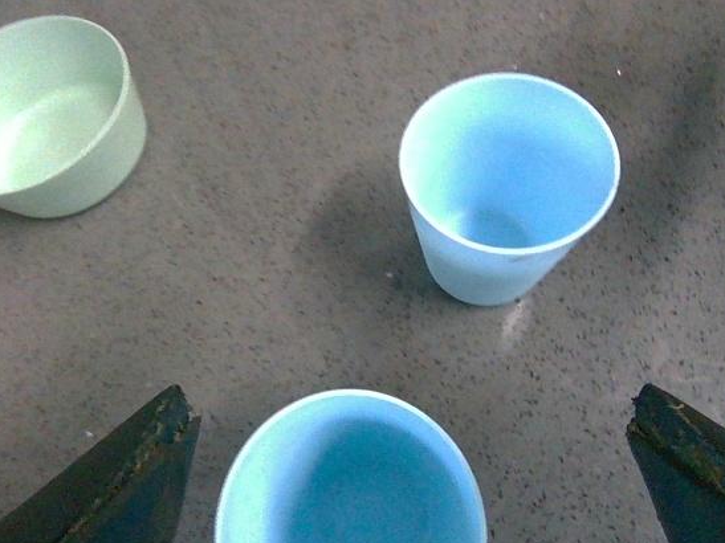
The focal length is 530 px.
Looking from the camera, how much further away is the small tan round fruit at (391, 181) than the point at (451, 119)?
There isn't a small tan round fruit in this view.
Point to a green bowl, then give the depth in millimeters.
(31, 115), 325 millimetres
